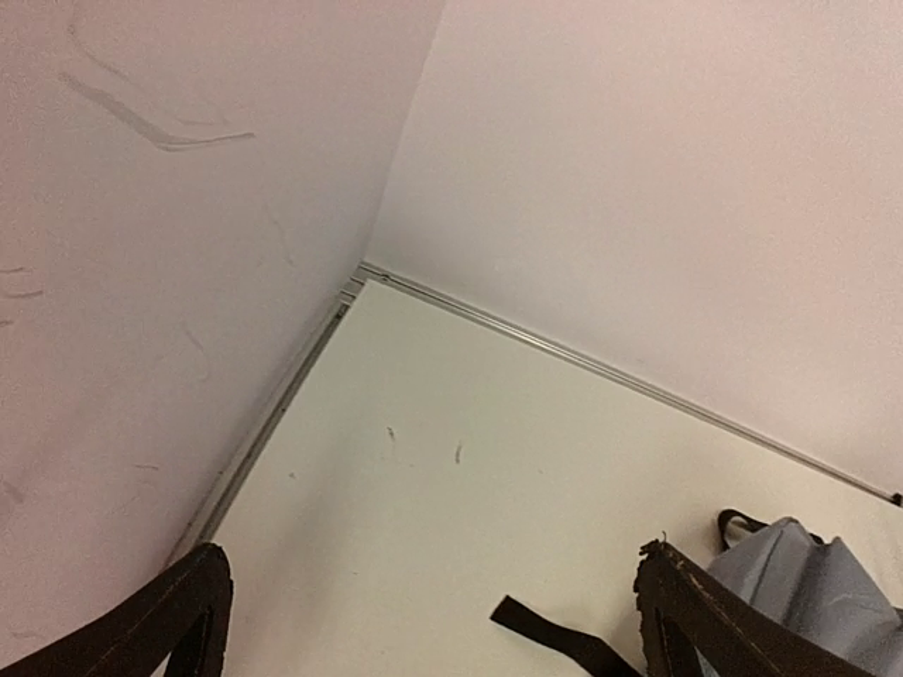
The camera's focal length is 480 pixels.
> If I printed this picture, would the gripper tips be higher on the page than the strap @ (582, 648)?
yes
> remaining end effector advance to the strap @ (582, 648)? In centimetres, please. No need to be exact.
11 cm
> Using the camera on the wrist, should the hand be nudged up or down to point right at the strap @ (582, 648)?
down
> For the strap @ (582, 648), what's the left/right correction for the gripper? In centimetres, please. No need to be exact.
right by 11 cm
